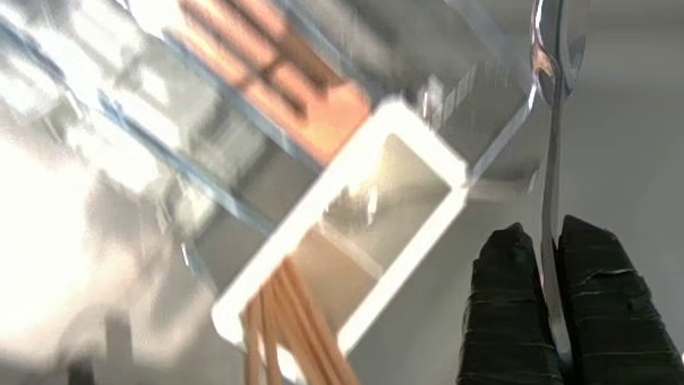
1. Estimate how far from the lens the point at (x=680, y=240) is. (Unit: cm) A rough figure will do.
Approximately 29 centimetres
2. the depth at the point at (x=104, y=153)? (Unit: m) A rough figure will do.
Approximately 0.89 metres
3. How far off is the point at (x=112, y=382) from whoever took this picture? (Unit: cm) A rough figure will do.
Approximately 94 centimetres
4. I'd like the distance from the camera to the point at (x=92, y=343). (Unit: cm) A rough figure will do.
Approximately 92 centimetres
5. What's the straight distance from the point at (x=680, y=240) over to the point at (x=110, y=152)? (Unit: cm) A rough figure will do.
Approximately 71 centimetres
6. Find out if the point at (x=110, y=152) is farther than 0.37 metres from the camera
Yep
